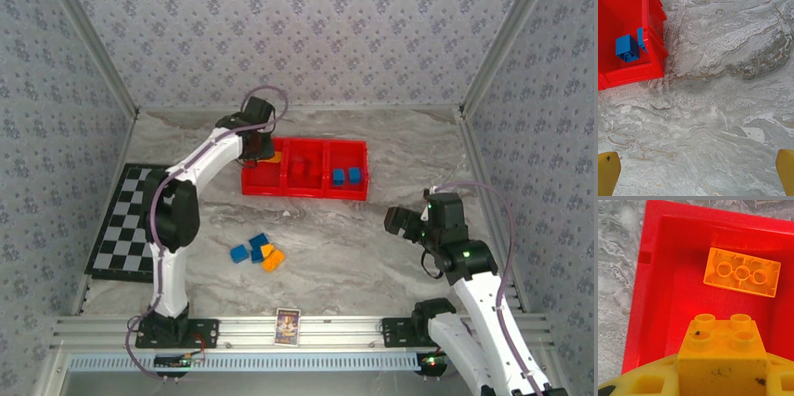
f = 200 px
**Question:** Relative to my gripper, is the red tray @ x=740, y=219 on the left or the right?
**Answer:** Right.

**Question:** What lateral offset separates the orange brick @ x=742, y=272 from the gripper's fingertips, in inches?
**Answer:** Right by 0.7 inches.

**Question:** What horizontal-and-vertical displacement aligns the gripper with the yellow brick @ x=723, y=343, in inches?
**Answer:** Right by 0.0 inches / up by 0.9 inches.

